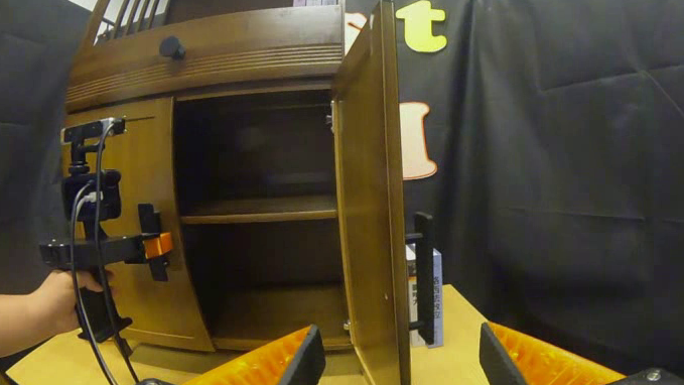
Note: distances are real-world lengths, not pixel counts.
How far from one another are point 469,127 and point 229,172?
0.851 m

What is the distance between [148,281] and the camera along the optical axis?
0.500 meters

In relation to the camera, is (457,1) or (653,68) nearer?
(653,68)

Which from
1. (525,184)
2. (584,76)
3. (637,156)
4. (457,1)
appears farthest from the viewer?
(457,1)

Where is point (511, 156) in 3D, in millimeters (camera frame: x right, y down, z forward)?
(497, -120, 860)

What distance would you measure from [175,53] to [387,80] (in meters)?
0.422

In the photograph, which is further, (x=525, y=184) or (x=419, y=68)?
(x=419, y=68)

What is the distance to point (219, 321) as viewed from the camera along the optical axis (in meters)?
0.652

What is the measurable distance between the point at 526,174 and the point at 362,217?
69.1cm

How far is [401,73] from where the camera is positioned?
3.743ft

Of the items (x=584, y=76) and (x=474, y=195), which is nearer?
(x=584, y=76)

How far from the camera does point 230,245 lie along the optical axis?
2.844 ft

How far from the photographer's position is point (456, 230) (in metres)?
1.177

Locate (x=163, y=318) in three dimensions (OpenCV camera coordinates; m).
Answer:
(-0.352, 0.269, 0.510)

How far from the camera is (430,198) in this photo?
1189mm

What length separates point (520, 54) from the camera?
0.812m

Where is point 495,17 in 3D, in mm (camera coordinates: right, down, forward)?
(534, -737, 934)

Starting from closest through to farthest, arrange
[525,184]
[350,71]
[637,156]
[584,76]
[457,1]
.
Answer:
[350,71] < [637,156] < [584,76] < [525,184] < [457,1]

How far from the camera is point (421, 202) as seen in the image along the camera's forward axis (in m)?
1.192

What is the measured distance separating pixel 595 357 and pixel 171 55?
1121 mm

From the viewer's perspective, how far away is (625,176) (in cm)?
49.1

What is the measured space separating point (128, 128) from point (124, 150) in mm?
43

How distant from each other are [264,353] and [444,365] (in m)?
0.584
